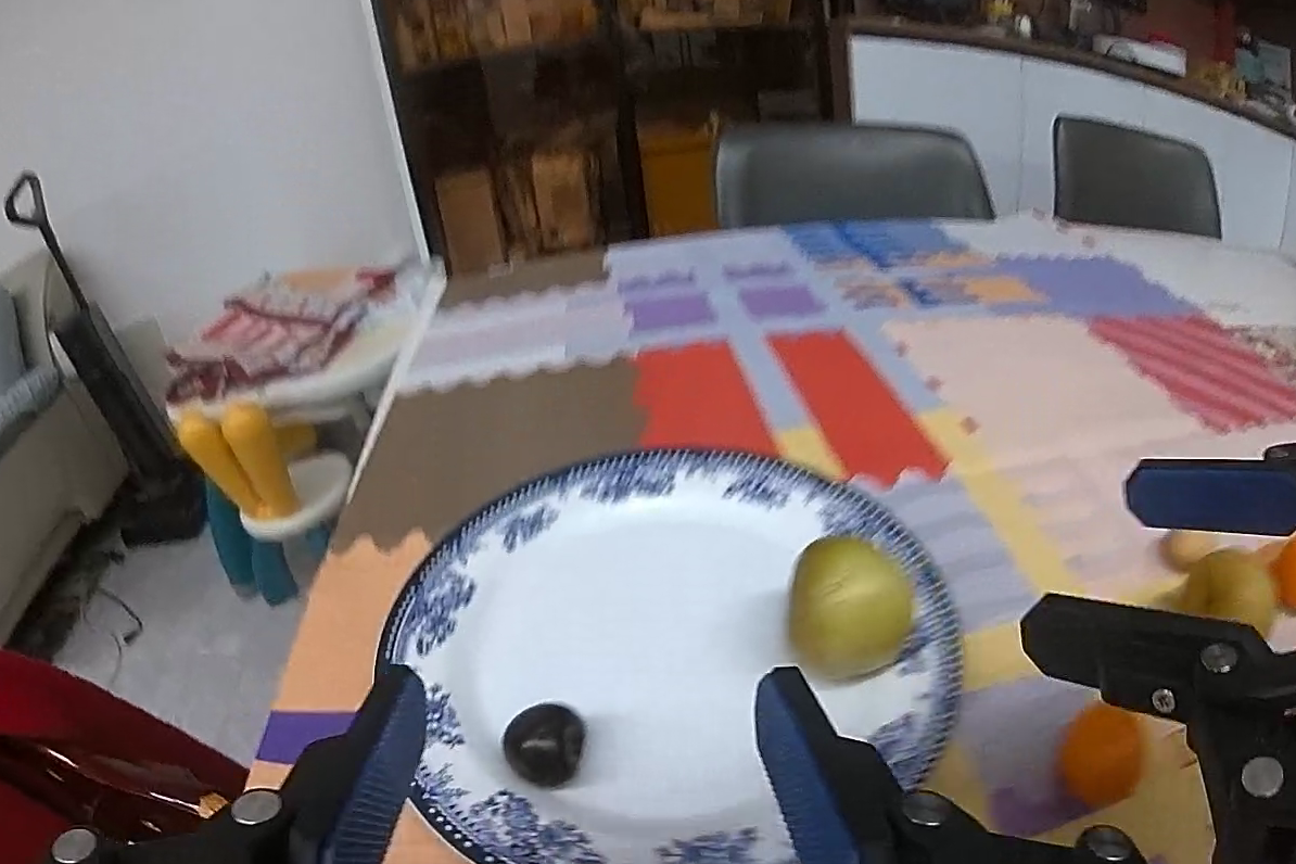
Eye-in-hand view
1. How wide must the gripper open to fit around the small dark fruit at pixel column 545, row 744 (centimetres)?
Around 2.6 centimetres, I'd say.
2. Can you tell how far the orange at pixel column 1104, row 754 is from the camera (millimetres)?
I'd estimate 152 millimetres.
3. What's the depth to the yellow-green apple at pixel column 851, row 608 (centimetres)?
Around 19.5 centimetres.
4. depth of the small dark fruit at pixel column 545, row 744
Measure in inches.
Looks like 7.8 inches.
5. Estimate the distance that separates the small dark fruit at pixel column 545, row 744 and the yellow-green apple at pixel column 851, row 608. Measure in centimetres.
10.4 centimetres or so.
